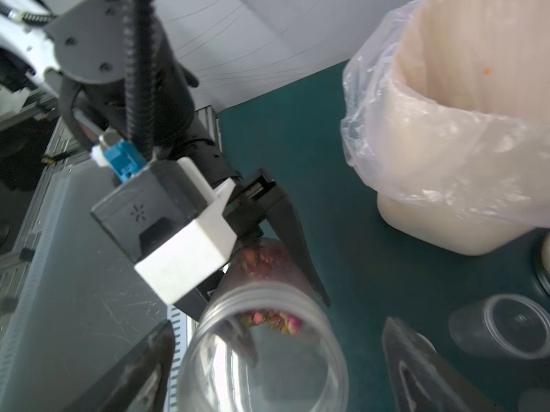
Query: Measure how far the spot at pixel (146,392) and the spot at pixel (385,157) are from each other. Measure in centimetres. Format: JSON
Result: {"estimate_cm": 24.3}
Query: delta depth the spot at pixel (376,382) vs the spot at pixel (385,157) in centimetres? Format: JSON
Result: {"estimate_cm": 9.5}
Query: Estimate, in the real 3D scene, the distance from the spot at pixel (25,326) to the spot at pixel (368,344). Measure in centimetres. Format: JSON
Result: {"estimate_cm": 69.3}
Query: Work out how far the spot at pixel (368,344) is from the camera's viewpoint. Measure in centimetres. Format: JSON
Result: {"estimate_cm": 35.4}
Query: Given the spot at pixel (291,30) and the spot at pixel (146,392), return the one farther from the camera. Format: JSON
Result: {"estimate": "spot at pixel (291,30)"}
